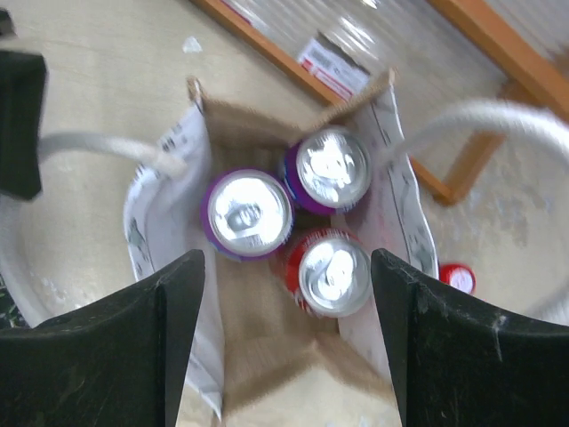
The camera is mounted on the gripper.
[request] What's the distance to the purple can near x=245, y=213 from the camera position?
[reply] The camera is 22.8 centimetres from the purple can near x=245, y=213.
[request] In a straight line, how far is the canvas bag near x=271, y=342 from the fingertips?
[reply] About 15.4 centimetres straight-line.
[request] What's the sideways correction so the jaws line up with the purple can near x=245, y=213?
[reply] 2.8 centimetres left.
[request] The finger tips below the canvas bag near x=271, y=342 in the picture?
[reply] No.
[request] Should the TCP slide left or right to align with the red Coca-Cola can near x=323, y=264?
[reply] Going by the photo, right.
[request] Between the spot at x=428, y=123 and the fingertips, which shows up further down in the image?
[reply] The fingertips are further down in the image.
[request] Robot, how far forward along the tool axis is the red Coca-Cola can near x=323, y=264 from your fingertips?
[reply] I'd say 4.3 centimetres.
